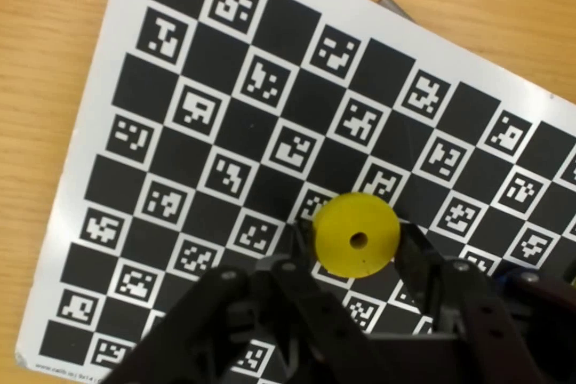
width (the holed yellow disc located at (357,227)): 3.5 centimetres.
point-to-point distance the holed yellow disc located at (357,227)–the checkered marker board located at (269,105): 5.9 centimetres.
